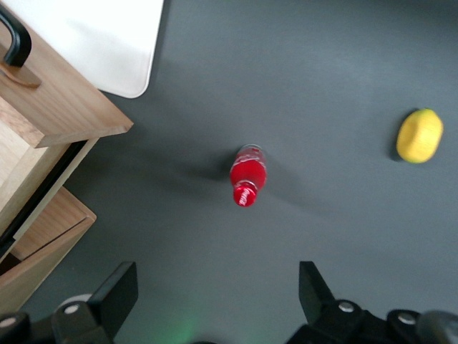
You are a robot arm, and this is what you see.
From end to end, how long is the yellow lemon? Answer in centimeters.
Approx. 8.2 centimetres.
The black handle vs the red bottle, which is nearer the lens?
The black handle.
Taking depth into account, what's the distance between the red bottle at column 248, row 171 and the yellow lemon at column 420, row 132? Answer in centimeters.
Approx. 27.1 centimetres.
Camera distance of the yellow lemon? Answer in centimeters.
Approx. 41.0 centimetres.
